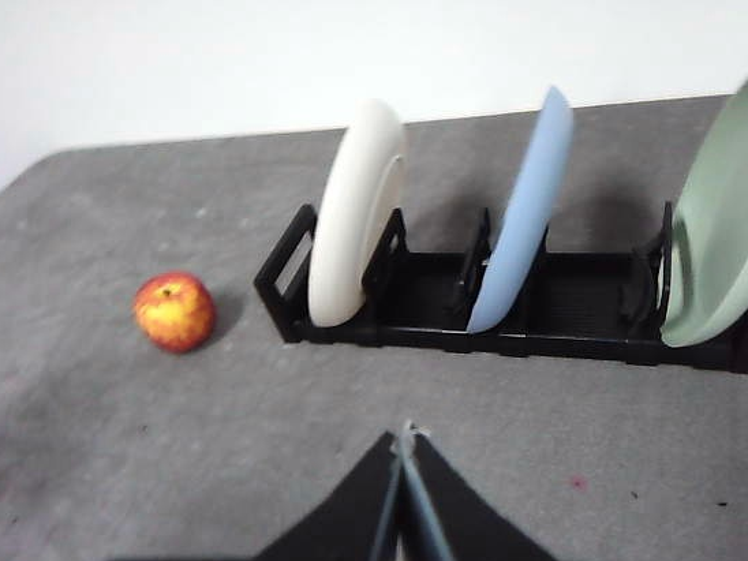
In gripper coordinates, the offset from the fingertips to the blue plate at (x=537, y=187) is 0.08 m to the right, 0.01 m up and 0.28 m forward.
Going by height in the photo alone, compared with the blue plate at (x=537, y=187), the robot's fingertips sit lower.
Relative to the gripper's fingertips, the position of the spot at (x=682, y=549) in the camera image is lower.
